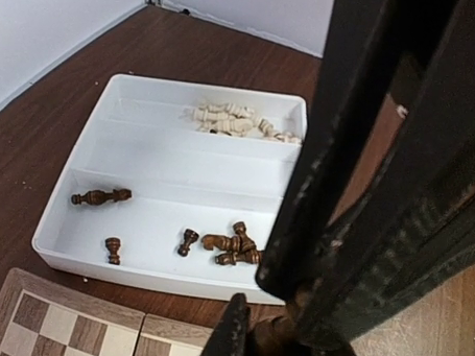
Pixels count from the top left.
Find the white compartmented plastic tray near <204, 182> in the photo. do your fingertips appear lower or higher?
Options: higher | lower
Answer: lower
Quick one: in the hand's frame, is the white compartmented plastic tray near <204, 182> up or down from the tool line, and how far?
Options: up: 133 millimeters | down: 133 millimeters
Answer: down: 133 millimeters
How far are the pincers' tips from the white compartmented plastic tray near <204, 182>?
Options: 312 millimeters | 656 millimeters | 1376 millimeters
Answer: 312 millimeters
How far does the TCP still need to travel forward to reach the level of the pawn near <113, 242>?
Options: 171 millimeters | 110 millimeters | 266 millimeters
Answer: 171 millimeters
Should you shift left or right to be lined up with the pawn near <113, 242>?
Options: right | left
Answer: left
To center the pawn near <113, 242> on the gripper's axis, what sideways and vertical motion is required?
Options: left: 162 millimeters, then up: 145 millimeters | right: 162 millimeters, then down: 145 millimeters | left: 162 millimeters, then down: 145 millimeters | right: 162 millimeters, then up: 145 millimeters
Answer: left: 162 millimeters, then down: 145 millimeters
